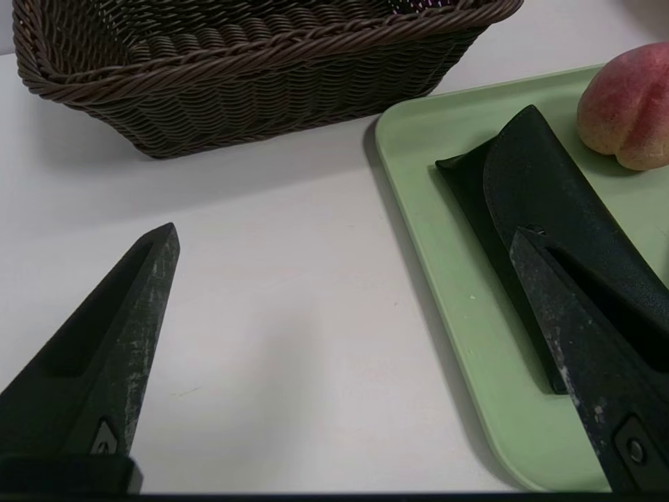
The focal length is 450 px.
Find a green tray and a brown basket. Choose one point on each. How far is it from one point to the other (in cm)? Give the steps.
Green tray: at (660, 201), depth ≈ 29.4 cm
Brown basket: at (208, 74), depth ≈ 23.8 cm
Offset in the image plane ≈ 29.3 cm
Depth offset = 29.4 - 23.8 = 5.6 cm
Straight-line distance = √(offset in the image plane² + depth offset²) = √(29.3² + 5.6²) = 29.8 cm
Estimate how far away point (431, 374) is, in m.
0.249
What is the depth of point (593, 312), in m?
0.086
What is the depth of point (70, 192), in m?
0.325
